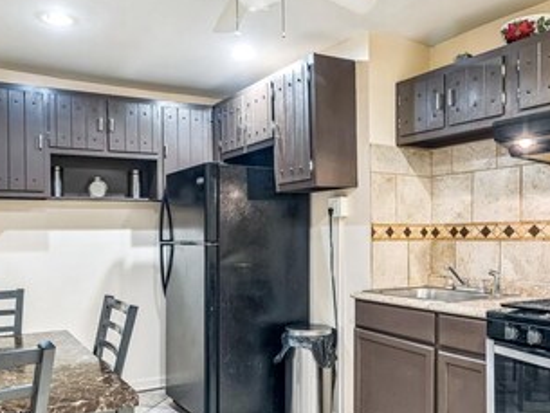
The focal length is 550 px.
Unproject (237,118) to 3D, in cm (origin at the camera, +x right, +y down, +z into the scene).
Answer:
(-27, -62, 394)

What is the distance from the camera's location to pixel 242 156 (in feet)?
13.3

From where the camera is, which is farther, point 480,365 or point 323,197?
point 323,197

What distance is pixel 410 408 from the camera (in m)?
2.77

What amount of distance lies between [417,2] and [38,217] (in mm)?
2850

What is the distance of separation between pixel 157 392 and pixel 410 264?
86.6 inches

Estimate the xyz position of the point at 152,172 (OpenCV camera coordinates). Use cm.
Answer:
(-96, -26, 431)

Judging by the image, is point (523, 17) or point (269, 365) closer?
point (523, 17)

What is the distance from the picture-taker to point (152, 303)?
4285mm

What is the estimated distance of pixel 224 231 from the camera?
339 centimetres

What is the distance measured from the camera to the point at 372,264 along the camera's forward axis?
3.20 m

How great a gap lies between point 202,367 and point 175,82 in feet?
7.01

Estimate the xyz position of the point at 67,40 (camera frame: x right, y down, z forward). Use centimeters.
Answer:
(-124, -99, 333)

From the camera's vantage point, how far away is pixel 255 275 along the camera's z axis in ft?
11.4

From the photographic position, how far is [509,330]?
2.19 meters

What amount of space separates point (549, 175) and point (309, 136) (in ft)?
4.17

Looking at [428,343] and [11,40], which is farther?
[11,40]

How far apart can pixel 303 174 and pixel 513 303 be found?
4.47ft

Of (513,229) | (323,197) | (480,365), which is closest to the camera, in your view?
(480,365)

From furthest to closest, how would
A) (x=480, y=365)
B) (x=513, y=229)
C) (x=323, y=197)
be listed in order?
1. (x=323, y=197)
2. (x=513, y=229)
3. (x=480, y=365)

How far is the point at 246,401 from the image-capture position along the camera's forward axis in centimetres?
340

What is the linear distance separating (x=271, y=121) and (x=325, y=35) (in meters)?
0.61

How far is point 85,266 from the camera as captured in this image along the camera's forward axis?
4.04m
